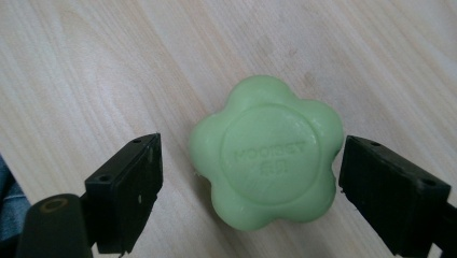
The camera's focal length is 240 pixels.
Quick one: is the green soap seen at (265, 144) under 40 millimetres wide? Nope
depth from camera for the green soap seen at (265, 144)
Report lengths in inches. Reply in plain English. Along the camera's viewing axis, the green soap seen at (265, 144) is 3.5 inches out.
